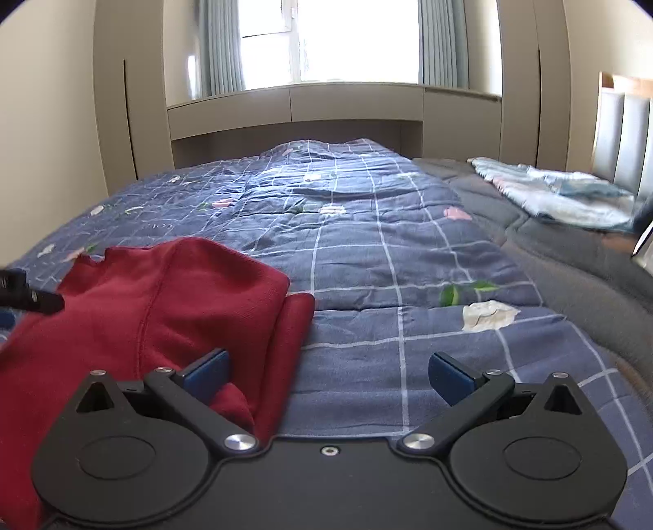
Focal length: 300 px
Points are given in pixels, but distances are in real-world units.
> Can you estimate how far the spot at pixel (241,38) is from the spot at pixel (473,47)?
The distance is about 61 inches.
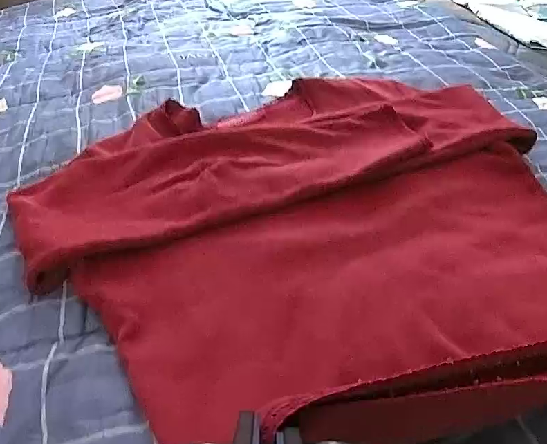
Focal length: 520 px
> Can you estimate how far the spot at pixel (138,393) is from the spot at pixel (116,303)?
The distance is about 3 inches.
